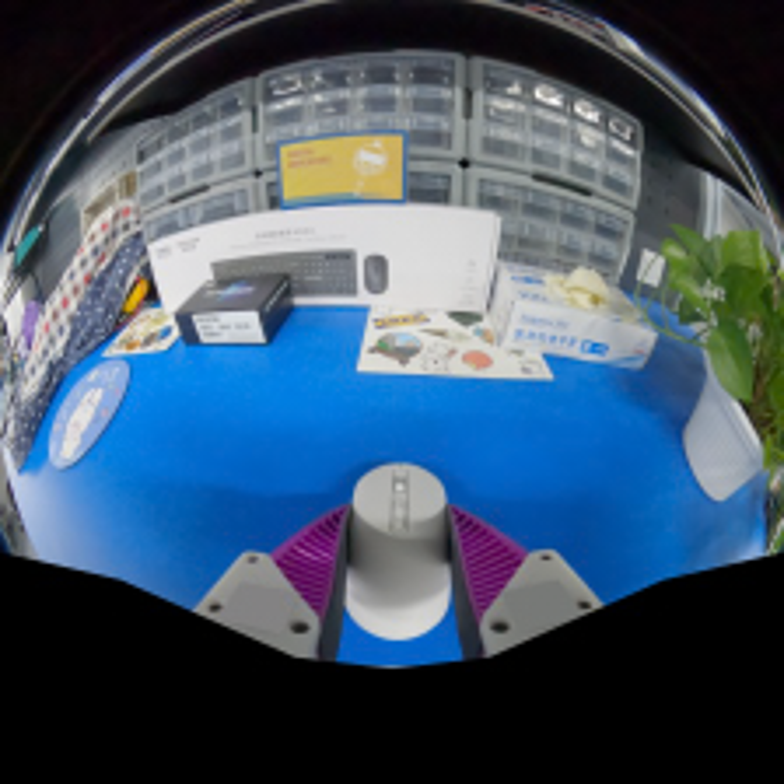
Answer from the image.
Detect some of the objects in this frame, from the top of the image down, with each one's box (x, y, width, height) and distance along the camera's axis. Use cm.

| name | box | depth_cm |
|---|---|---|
| yellow card | [280, 133, 126, 77] | 26.7 |
| clear plastic drawer cabinet | [259, 161, 203, 49] | 32.5 |
| clear plastic drawer cabinet | [466, 168, 168, 116] | 34.6 |
| clear plastic drawer cabinet | [144, 178, 115, 67] | 34.6 |
| white keyboard box | [147, 203, 353, 109] | 34.3 |
| small black box | [175, 273, 119, 70] | 30.7 |
| white sticker sheet | [357, 308, 196, 74] | 33.9 |
| white sticker sheet | [102, 308, 76, 49] | 38.5 |

